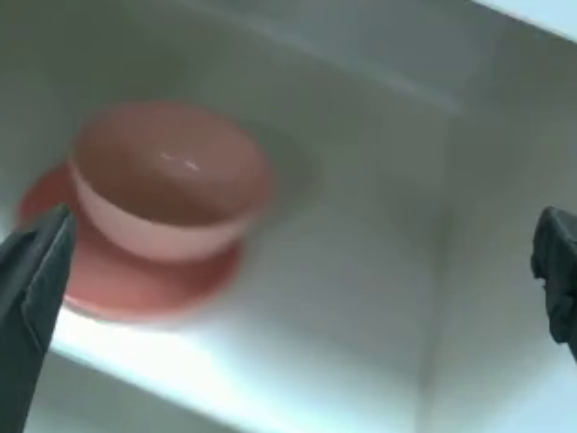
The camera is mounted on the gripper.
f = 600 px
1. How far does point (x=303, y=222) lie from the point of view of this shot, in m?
About 0.497 m.
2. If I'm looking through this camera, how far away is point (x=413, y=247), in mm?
About 508 mm.
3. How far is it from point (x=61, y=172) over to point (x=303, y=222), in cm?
They're about 19.4 cm apart.
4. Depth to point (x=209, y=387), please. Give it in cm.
The depth is 37.9 cm.
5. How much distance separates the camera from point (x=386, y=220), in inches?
It's 20.6 in away.
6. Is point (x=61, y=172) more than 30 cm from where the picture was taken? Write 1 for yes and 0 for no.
1
